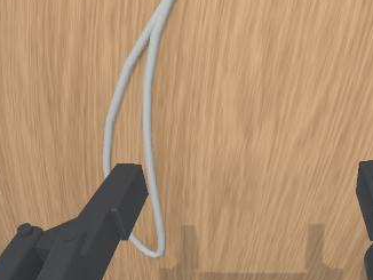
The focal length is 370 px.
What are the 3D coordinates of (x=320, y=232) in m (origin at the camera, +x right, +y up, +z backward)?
(0.092, -0.067, -0.240)

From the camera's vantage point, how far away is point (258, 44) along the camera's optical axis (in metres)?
0.19

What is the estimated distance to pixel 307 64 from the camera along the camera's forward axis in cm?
18.8

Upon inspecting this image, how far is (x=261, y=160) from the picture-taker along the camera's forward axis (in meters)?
0.22

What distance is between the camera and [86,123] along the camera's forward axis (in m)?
0.24

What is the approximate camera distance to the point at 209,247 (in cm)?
26.9

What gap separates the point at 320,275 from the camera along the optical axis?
0.26 meters

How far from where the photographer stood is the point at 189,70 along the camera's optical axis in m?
0.21

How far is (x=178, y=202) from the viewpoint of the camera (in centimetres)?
25.5

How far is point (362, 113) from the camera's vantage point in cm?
19.3
